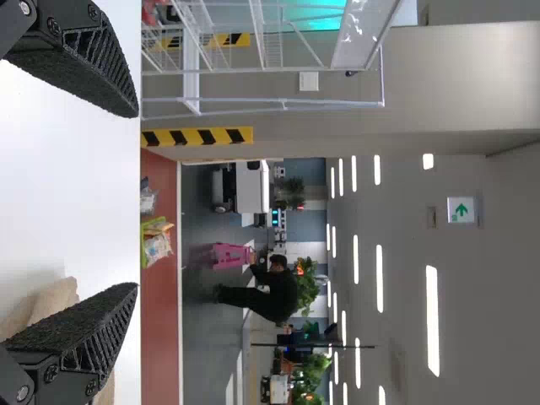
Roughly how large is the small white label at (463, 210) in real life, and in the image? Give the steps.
True size ≈ 23.6 cm
Edge pixels: (447, 210), (475, 210)
Size in pixels = 475 - 447 = 28 px
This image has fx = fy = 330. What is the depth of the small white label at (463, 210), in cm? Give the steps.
Depth = focal length · true size / size in pixels = 330 · 23.6 / 28 = 278.1 cm
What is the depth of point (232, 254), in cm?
436.6
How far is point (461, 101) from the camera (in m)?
2.003
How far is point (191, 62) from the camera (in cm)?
184.2
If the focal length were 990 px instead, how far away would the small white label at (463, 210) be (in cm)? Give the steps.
Depth = focal length · true size / size in pixels = 990 · 23.6 / 28 = 834.4 cm
